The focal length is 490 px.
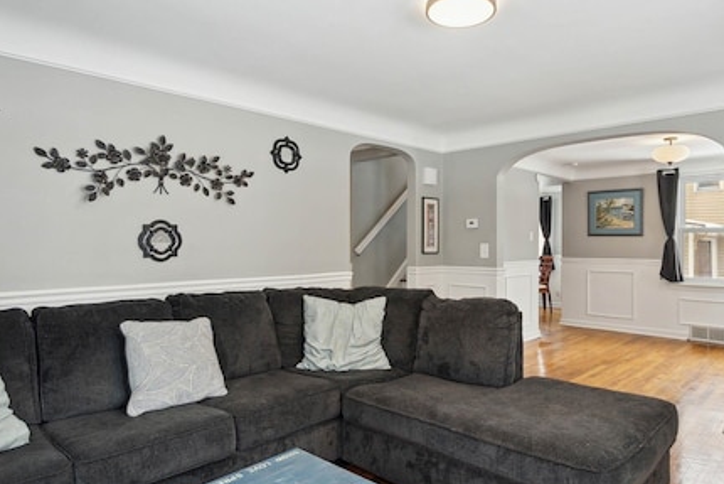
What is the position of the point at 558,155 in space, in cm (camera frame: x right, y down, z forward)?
(244, -106, 589)

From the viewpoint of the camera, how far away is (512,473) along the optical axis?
189 cm

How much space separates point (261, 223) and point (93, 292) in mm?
1151

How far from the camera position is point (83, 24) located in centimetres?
260

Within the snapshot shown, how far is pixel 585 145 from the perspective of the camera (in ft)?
17.5

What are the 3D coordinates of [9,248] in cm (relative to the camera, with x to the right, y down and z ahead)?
(-174, 3, 261)

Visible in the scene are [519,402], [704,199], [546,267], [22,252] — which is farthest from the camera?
[546,267]

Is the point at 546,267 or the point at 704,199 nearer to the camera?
the point at 704,199

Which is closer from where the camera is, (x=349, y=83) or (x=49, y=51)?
(x=49, y=51)

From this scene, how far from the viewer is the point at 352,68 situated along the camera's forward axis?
3.10 meters

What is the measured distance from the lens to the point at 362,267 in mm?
5739

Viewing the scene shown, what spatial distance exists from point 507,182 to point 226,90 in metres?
3.50

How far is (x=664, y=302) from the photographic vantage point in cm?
596

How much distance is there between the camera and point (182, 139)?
323 cm

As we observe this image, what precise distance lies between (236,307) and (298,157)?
134 centimetres

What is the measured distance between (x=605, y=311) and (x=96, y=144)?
20.6ft

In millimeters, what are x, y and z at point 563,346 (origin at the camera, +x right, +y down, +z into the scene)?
(2362, 1217, 5557)

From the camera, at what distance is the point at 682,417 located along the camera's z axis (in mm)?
3341

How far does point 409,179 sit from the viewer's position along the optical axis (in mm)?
4846

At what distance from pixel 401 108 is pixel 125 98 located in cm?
199

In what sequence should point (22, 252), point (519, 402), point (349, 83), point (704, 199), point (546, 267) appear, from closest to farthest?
point (519, 402) → point (22, 252) → point (349, 83) → point (704, 199) → point (546, 267)

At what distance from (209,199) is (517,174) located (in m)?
3.92
